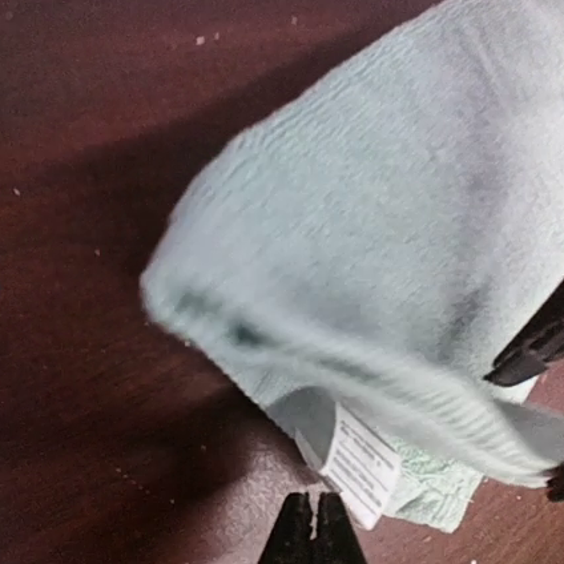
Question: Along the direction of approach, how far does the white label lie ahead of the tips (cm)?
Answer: 0.8

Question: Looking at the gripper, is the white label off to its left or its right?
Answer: right

